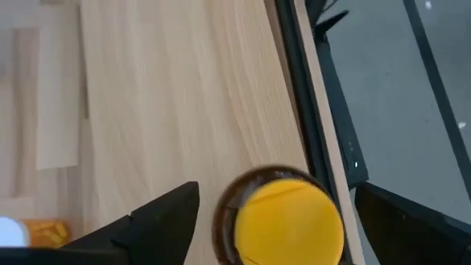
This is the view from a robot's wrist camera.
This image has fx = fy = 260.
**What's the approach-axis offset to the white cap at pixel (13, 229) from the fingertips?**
7.1 cm

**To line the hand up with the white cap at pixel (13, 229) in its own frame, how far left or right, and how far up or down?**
left 19.9 cm, down 7.5 cm

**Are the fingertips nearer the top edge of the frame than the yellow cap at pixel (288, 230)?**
yes

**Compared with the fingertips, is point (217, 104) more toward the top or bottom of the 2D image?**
top

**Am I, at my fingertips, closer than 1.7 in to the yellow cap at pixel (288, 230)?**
yes

